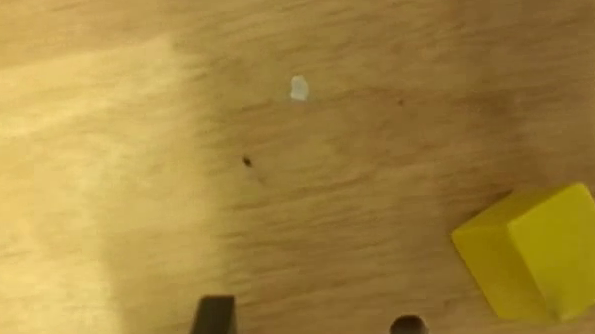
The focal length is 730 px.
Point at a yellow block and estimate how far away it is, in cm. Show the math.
Position in the image: (556, 253)
Endpoints: (508, 195), (578, 315)
Size in pixels = √((578 - 508)² + (315 - 195)²) = 139 px
Physical size ≈ 3.2 cm
Distance = focal length × physical size / size in pixels = 730 × 3.2 / 139 = 16.8 cm
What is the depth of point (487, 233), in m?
0.171
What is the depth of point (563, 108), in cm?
17.7
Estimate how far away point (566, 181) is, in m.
0.182
